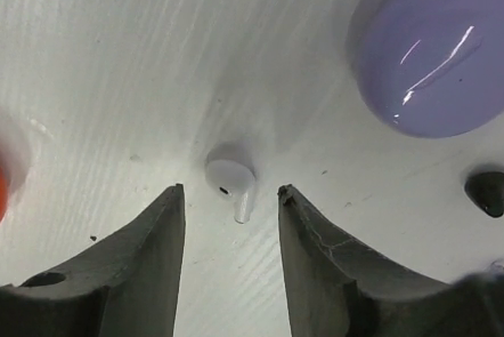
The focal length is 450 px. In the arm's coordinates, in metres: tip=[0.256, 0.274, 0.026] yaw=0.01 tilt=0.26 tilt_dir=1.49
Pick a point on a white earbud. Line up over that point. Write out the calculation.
White earbud: pixel (233, 182)
Going straight down, the gripper lands at: (230, 165)
Gap right in the picture ≈ 0.001 m
Gap up in the picture ≈ -0.007 m
Picture right, in the arm's axes = (cos(yaw), sin(yaw)) = (cos(0.01), sin(0.01)) = (1.000, 0.010)
Picture up, in the arm's axes = (-sin(yaw), cos(yaw)) = (-0.010, 1.000)
Move = gap right × picture right + gap up × picture up = 0.001 × (1.000, 0.010) + (-0.007) × (-0.010, 1.000) = (0.001, -0.007) m
Target = tip + move = (0.256, 0.274) + (0.001, -0.007) = (0.257, 0.267) m
Distance to move = √(0.001² + (-0.007)²) = 0.007 m
Lined up already (within 0.02 m)? 0.007 < 0.02, so yes
